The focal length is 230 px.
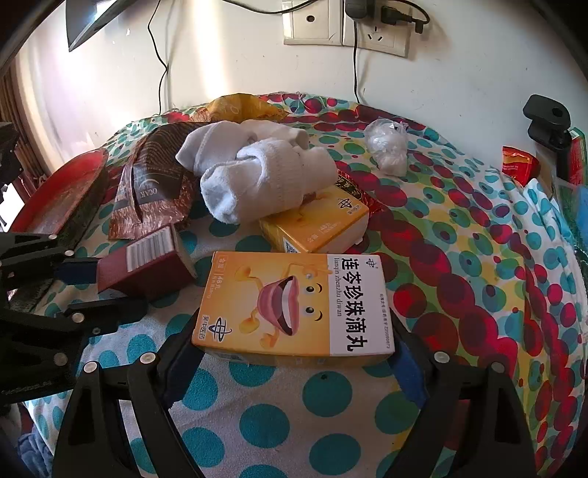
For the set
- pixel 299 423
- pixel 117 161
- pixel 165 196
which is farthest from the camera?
pixel 117 161

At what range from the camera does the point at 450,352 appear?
10.0cm

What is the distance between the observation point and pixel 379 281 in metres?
0.099

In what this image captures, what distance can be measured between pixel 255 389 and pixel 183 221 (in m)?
0.107

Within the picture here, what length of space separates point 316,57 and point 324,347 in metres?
0.345

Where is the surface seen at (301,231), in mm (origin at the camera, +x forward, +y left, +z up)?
(120, -4, 9)

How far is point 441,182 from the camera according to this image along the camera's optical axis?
198 millimetres

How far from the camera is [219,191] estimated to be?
0.106 meters

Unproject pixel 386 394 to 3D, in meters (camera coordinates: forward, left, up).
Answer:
(0.091, -0.047, -0.074)

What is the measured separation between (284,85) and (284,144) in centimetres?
26.6

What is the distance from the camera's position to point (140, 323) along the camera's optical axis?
0.117m

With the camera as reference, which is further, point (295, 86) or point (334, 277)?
point (295, 86)

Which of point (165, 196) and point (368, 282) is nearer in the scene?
point (368, 282)

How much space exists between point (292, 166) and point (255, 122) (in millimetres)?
120

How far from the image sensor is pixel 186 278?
5.03 inches

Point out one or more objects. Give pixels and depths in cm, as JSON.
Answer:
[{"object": "yellow medicine box", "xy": [294, 305], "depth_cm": 9.3}, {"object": "table", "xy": [331, 397], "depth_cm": 9.4}]

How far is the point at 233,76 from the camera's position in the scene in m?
0.290

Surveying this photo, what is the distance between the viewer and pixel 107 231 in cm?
17.1
